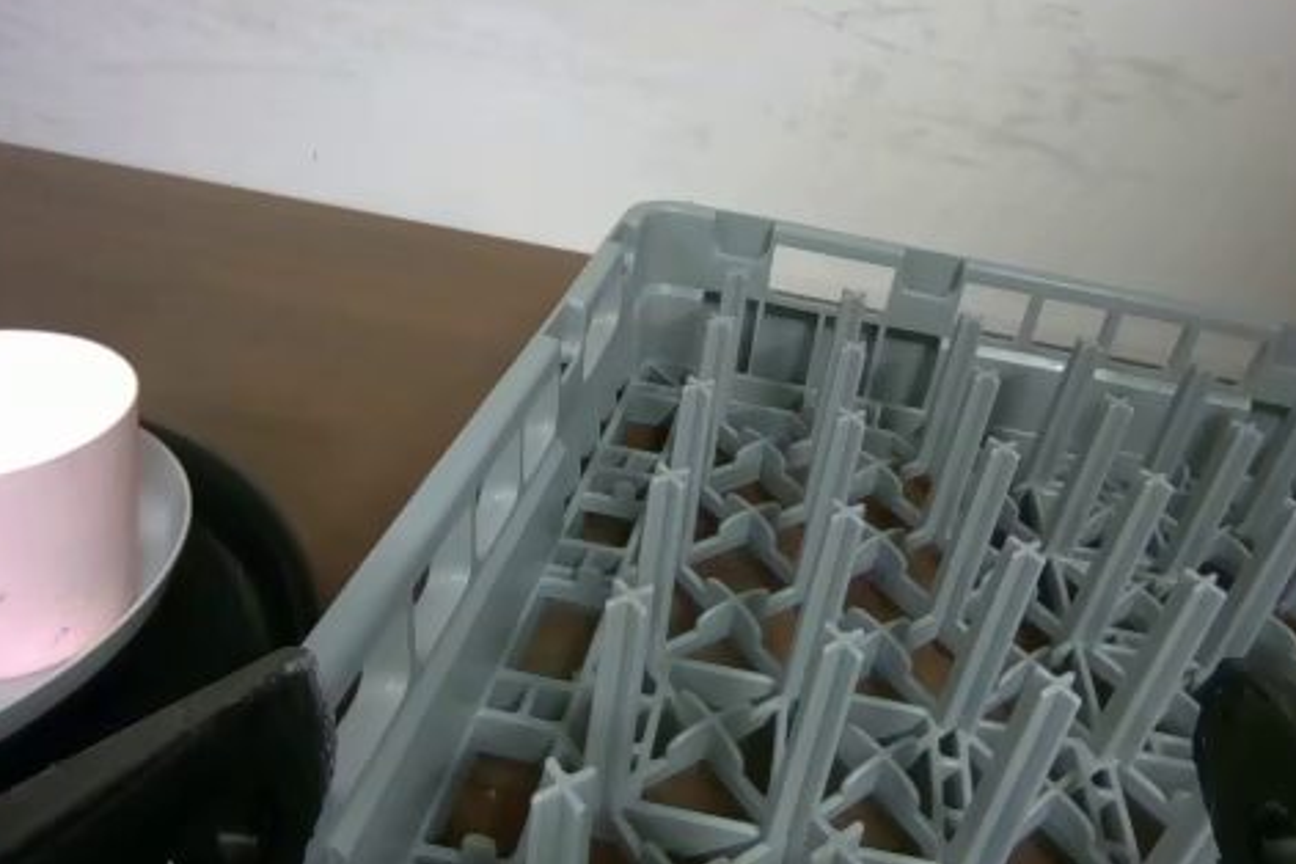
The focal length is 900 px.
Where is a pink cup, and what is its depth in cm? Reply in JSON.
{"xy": [9, 485], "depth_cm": 22.6}
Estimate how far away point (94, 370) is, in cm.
28.1
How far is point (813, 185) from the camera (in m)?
0.593
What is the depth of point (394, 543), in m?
0.207
